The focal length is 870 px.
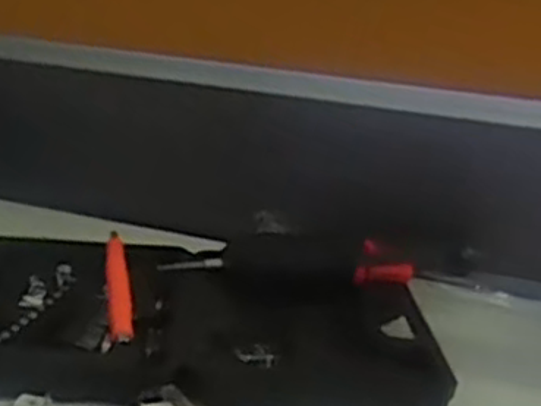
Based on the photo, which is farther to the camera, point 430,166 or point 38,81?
point 38,81

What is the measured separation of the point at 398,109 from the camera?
28.70 inches

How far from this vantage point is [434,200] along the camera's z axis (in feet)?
2.384

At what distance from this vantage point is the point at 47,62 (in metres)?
0.811

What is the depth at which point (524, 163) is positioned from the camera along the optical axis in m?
0.706

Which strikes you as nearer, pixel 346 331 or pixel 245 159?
pixel 346 331

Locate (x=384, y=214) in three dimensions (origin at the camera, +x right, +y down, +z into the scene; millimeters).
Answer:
(97, 10, 748)

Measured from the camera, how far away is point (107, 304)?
2.019ft

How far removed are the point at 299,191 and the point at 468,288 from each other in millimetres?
168

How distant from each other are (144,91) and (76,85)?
0.069 metres

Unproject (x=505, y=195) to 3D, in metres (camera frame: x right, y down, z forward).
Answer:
(0.186, -0.006, 0.707)

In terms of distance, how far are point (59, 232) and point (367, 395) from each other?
0.385 metres

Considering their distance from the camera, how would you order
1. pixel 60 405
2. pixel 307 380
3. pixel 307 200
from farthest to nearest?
pixel 307 200 > pixel 307 380 > pixel 60 405

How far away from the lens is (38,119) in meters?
0.855

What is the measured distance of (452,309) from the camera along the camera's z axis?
70.0 cm

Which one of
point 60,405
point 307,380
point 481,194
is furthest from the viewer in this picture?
point 481,194

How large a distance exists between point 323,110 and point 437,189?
4.58 inches

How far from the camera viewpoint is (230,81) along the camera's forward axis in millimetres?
765

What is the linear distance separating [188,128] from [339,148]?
0.144 metres

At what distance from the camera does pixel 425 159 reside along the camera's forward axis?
721 mm

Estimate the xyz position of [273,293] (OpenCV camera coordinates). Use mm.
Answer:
(2, 68, 655)

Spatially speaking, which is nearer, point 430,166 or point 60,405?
point 60,405

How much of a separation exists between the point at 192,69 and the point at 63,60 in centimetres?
12.9
